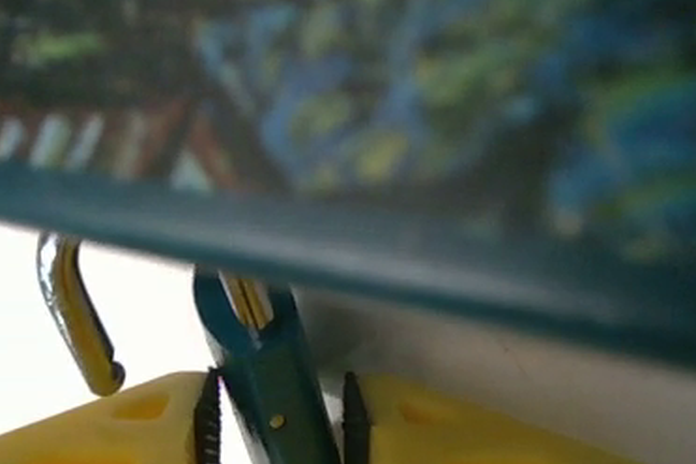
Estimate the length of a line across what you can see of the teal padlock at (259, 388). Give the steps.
Actual size ~ 1.1 cm
Edges: (230, 399), (313, 370)
Size in the image = sqrt((313 - 230)**2 + (399 - 370)**2) = 88 px
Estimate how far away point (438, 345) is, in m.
0.097
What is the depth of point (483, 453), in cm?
7.1
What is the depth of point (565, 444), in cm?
7.1
